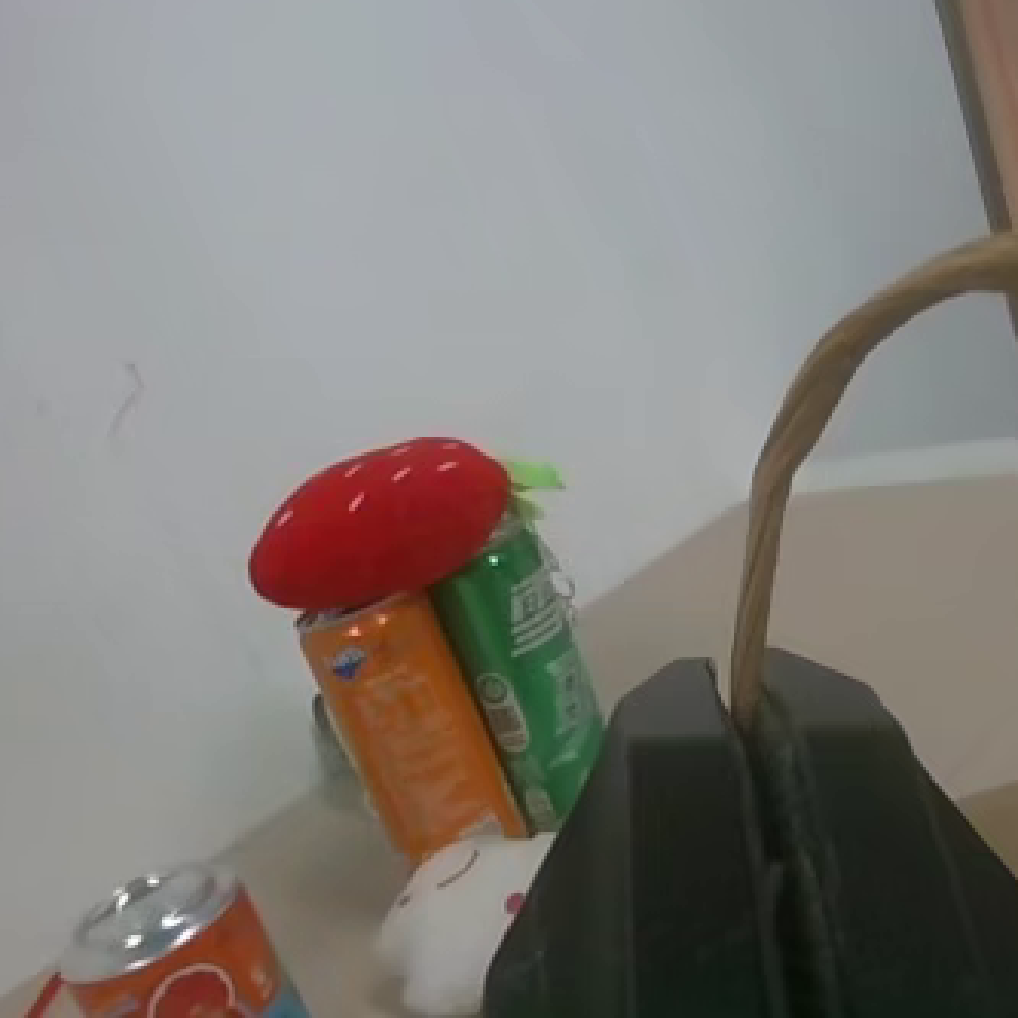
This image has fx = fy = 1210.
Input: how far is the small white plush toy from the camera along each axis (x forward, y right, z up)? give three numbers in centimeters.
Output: 44.8, -6.8, -11.0
